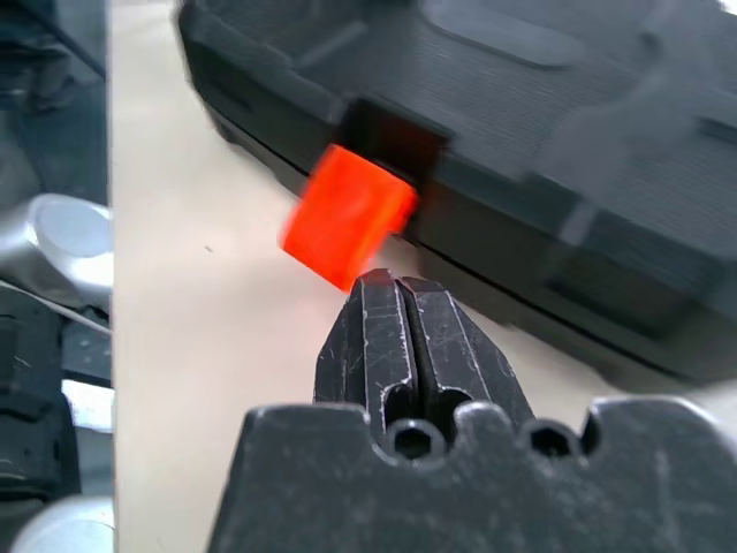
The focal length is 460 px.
**Question:** I need to know: is the spot at pixel (321, 67) nearer the camera than the spot at pixel (75, 234) is?
**Answer:** yes

**Question:** I'd like the distance from the camera to the spot at pixel (384, 343). Give it in mm. Leave out the unit.
**Answer:** 68

**Question:** Where along the depth axis is the spot at pixel (493, 144), counting from the camera? Give it in mm. Leave out the unit.
**Answer:** 123

**Question:** Report the depth value at the spot at pixel (441, 247). Give it in mm. Leave out the unit.
**Answer:** 139

**Question:** distance camera the spot at pixel (66, 280)
Give it in mm. Leave out the unit.
**Answer:** 348

**Question:** In the actual world, the spot at pixel (66, 280) is how far from the spot at pixel (665, 88)? Give it in mm. Leave out the unit.
**Answer:** 390

